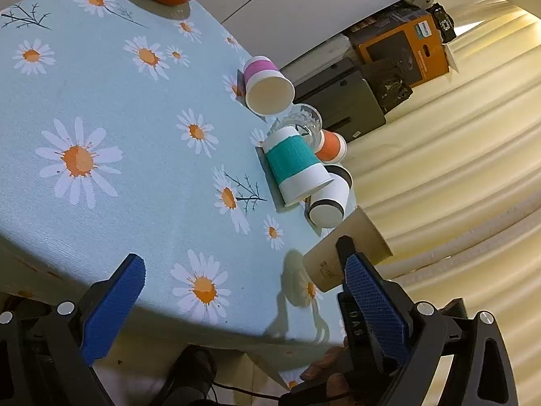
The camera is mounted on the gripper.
how wide the teal-banded cup @ (299, 173) is in mm? Roughly is fine. Answer: Approximately 59 mm.
How long would the teal-banded cup @ (299, 173) be if I held it up to a ruler in mm? Roughly is fine. Answer: Approximately 95 mm.
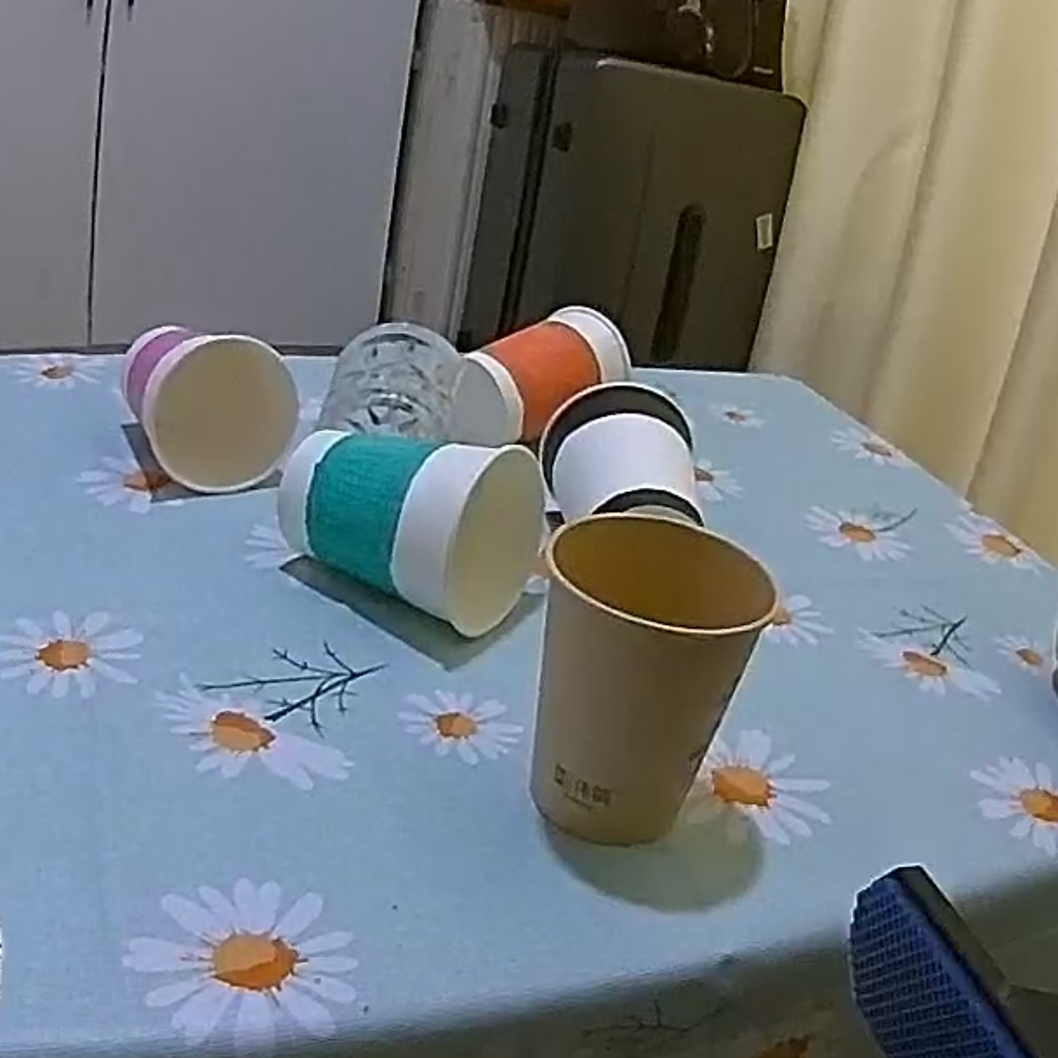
how wide the pink cup @ (218, 407) is in mm? Roughly is fine. Answer: Approximately 79 mm.
How long would the brown paper cup @ (622, 744) be if I held it up to a ruler in mm? Roughly is fine. Answer: Approximately 103 mm.
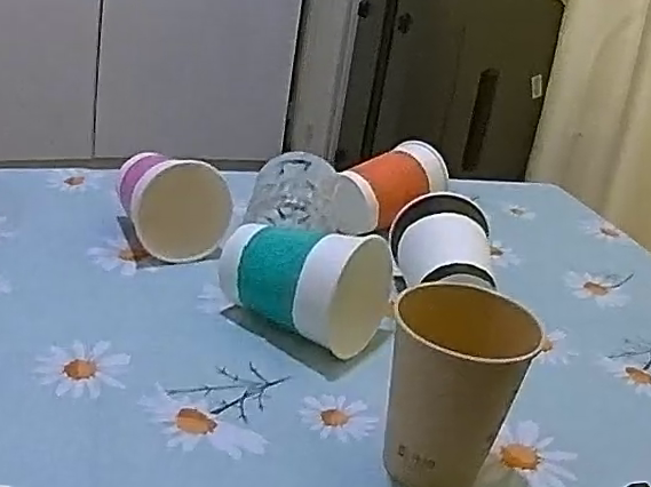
how wide the pink-based cup @ (177, 201) is in mm? Roughly is fine. Answer: Approximately 81 mm.
